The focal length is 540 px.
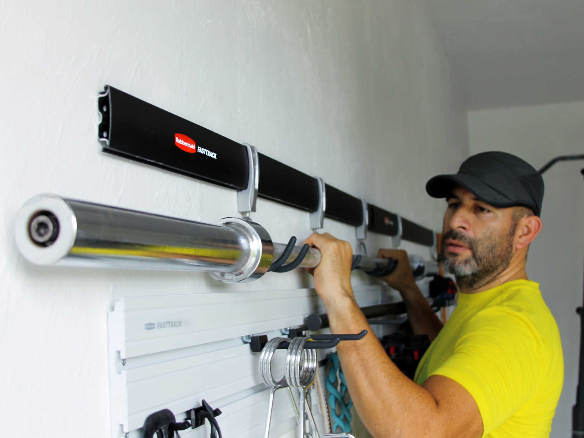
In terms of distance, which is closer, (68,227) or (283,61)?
(68,227)

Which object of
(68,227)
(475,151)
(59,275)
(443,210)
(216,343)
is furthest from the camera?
(475,151)

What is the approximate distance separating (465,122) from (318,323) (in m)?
3.29

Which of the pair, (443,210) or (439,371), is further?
(443,210)

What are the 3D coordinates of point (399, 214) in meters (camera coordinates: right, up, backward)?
(0.37, 0.02, -1.87)

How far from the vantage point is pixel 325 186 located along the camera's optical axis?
3.72 feet

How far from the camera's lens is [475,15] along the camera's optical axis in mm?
2479

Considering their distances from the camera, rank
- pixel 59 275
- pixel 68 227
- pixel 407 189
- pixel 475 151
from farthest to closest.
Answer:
pixel 475 151 > pixel 407 189 > pixel 59 275 > pixel 68 227

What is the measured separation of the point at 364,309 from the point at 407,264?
1.10 ft

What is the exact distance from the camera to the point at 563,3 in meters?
2.36

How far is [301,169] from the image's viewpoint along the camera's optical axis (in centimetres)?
109

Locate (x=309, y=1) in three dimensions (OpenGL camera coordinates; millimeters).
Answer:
(38, 476, -1186)

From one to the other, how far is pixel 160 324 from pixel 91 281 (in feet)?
0.32

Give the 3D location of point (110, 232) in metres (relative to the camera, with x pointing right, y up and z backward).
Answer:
(-0.15, -0.01, -0.46)

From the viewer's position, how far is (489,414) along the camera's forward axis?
0.92 meters

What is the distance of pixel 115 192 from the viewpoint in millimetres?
611

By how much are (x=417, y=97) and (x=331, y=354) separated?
140cm

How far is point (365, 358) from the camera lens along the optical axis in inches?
37.2

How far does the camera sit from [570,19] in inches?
98.5

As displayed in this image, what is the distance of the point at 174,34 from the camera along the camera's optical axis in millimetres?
723

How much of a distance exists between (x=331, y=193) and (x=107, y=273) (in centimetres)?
65

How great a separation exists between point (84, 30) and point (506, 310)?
945 mm

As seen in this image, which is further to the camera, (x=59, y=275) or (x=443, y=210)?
(x=443, y=210)
